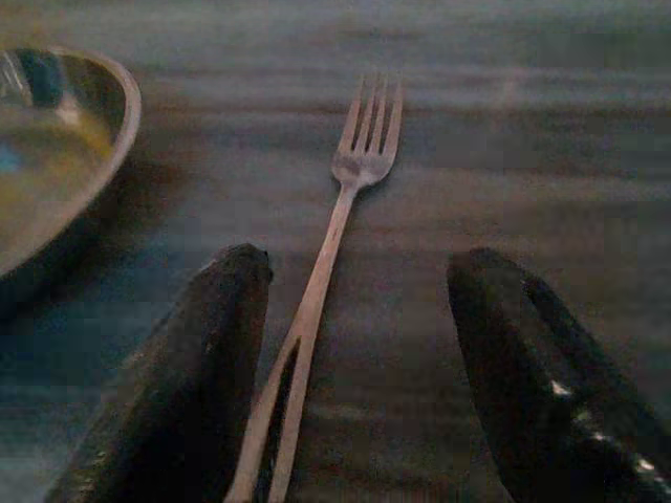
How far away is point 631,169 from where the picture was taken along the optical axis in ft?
0.477

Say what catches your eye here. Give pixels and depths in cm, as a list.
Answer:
- fork [342, 225]: 13.8 cm

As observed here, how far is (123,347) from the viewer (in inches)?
4.54

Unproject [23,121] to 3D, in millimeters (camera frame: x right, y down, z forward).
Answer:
(-131, -52, 179)

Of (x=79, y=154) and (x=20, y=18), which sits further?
(x=20, y=18)

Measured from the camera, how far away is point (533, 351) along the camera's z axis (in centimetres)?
6.3

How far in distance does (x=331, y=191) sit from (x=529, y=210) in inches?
2.58

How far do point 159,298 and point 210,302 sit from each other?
0.062 m

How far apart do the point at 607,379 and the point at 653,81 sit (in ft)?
0.575

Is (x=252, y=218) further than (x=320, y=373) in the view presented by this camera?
Yes

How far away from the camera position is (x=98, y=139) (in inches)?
6.70

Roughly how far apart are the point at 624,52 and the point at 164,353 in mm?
228

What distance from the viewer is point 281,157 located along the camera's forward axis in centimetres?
16.2

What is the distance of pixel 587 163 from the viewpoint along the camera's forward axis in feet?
0.488

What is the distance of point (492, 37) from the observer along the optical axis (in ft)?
0.697

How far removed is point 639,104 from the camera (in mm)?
168

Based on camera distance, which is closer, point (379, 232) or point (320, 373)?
point (320, 373)

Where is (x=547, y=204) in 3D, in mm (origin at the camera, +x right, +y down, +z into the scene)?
(69, -13, 138)
